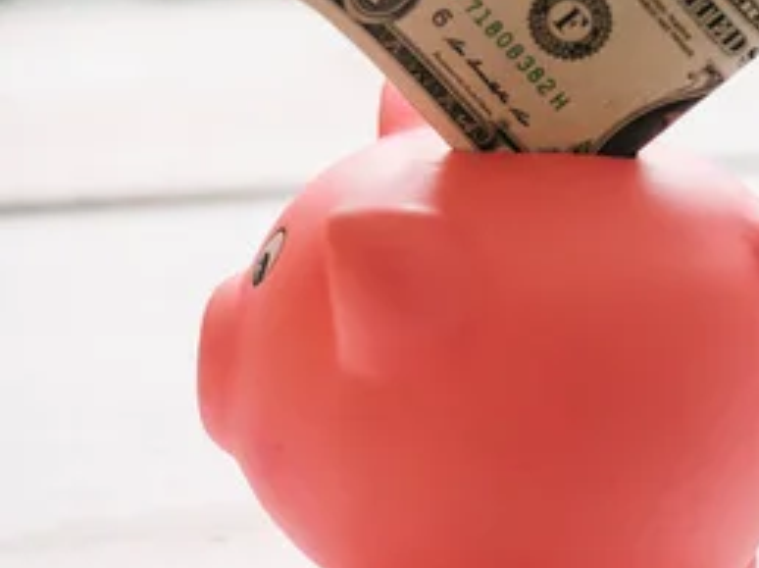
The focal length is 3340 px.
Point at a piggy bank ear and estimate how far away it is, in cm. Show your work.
Location: (389, 284)
Endpoints: (372, 375), (401, 210)
Size in the image = √((401 - 372)² + (375 - 210)²) = 168 px
True size ≈ 3.1 cm
Distance = focal length · true size / size in the image = 3340 · 3.1 / 168 = 61.6 cm
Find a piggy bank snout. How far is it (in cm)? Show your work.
Location: (219, 360)
Endpoints: (219, 445), (227, 281)
Size in the image = √((227 - 219)² + (445 - 281)²) = 164 px
True size ≈ 3.3 cm
Distance = focal length · true size / size in the image = 3340 · 3.3 / 164 = 67.2 cm
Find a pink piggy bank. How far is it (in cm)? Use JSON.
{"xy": [525, 404], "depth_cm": 63.2}
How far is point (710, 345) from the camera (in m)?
0.64
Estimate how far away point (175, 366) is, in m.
0.82
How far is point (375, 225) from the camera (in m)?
0.62
